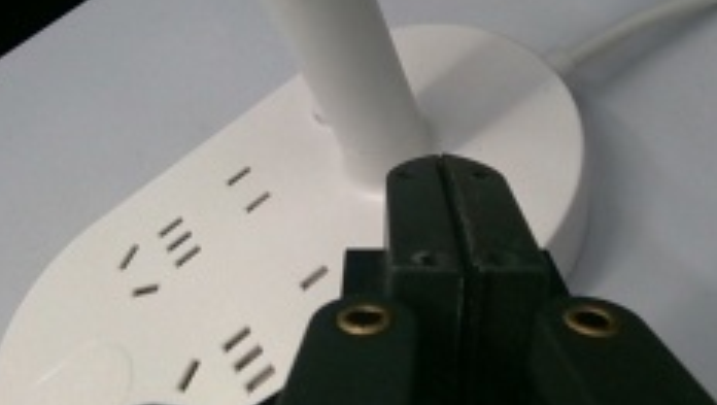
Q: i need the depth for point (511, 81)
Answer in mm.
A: Around 188 millimetres
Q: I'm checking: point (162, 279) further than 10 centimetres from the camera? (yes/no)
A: Yes
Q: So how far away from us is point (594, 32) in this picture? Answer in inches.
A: Around 8.9 inches
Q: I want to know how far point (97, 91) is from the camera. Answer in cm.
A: Around 29.7 centimetres
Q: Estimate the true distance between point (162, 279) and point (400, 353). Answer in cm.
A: Around 13.9 centimetres
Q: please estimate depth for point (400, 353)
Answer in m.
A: Around 0.065 metres
